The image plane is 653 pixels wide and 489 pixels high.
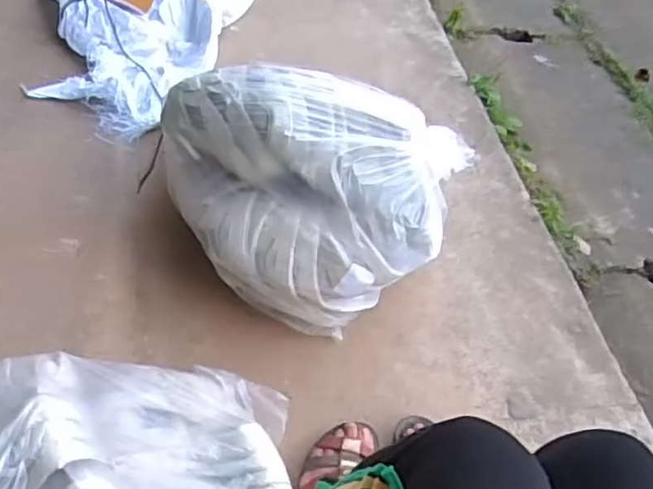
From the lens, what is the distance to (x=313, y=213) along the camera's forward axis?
81.9 cm

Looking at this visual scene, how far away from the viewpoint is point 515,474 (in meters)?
0.381

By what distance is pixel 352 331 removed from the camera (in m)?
0.914

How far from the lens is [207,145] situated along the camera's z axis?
2.833 ft

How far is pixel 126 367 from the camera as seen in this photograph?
0.739 metres

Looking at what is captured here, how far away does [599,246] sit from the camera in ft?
3.469

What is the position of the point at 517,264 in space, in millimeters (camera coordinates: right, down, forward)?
(296, 31, 1002)

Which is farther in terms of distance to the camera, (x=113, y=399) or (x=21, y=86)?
(x=21, y=86)

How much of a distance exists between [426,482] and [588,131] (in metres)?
1.034

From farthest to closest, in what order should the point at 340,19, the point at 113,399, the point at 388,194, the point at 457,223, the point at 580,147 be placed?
1. the point at 340,19
2. the point at 580,147
3. the point at 457,223
4. the point at 388,194
5. the point at 113,399

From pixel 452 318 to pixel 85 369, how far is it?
51.0 centimetres

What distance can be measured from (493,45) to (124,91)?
84.7cm

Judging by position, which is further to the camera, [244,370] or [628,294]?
[628,294]

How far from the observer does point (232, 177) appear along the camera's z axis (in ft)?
2.781

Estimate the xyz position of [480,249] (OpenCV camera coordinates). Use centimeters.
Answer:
(24.6, 0.7, 102.9)

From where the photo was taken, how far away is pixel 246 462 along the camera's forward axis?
0.639 meters

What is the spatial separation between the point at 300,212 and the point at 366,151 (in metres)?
0.116

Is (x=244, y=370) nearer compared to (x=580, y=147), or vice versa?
(x=244, y=370)

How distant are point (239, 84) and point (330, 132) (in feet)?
0.510

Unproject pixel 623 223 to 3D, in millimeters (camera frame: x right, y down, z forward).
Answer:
(497, -35, 1094)

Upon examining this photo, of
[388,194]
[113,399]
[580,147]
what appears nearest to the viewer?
[113,399]

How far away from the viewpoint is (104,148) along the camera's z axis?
3.507 feet

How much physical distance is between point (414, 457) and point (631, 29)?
140.5 cm
